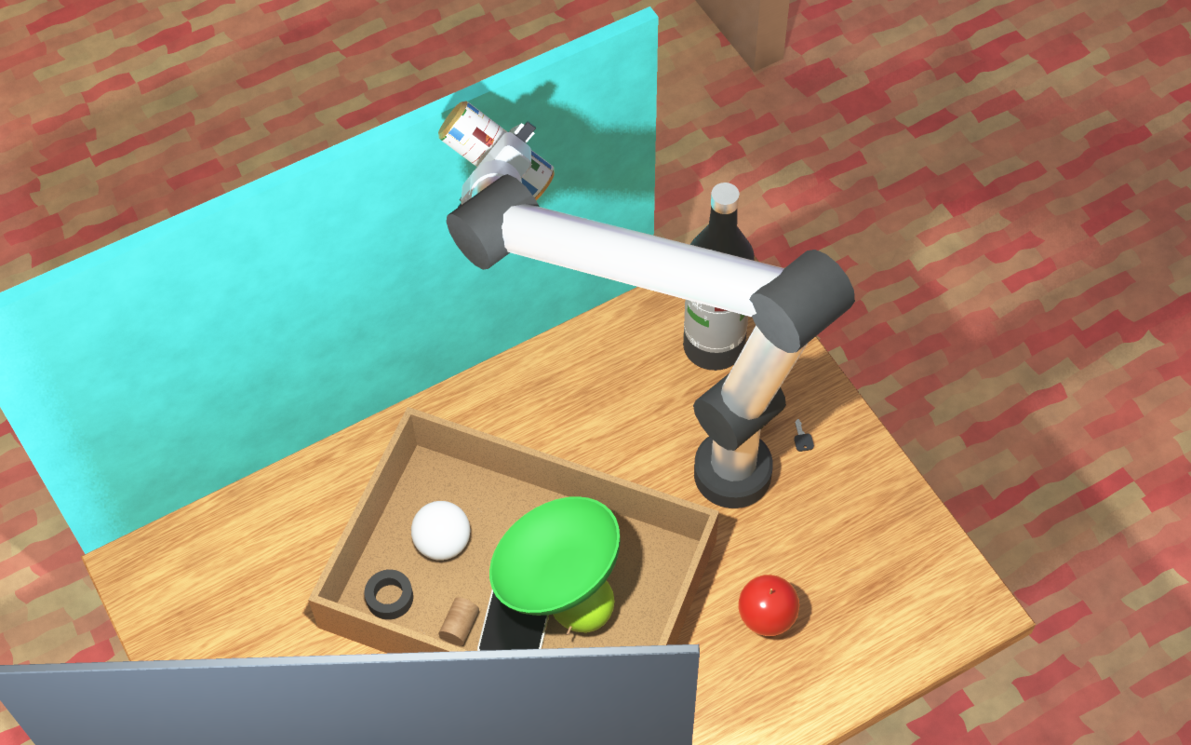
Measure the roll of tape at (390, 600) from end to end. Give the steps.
Actual size: about 5.7 cm
Endpoints: (381, 570), (396, 617)
Size in pixels = sqrt((396 - 381)^2 + (617 - 570)^2) = 49 px
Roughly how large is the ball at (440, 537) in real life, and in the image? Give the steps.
Actual size: about 6.5 cm
Endpoints: (440, 501), (440, 560)
Size in pixels = 560 - 501 = 59 px
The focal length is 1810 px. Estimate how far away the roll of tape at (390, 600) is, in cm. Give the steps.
Depth = focal length * actual size / size in pixels = 1810 * 5.7 / 49 = 210.6 cm
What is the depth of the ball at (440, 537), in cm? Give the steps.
Depth = focal length * actual size / size in pixels = 1810 * 6.5 / 59 = 199.4 cm
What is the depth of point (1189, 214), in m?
3.175
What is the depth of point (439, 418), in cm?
208.0
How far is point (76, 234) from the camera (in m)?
3.190
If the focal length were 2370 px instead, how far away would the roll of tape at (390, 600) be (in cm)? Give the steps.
Depth = focal length * actual size / size in pixels = 2370 * 5.7 / 49 = 275.7 cm
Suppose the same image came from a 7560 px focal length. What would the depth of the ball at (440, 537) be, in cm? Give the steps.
Depth = focal length * actual size / size in pixels = 7560 * 6.5 / 59 = 832.9 cm
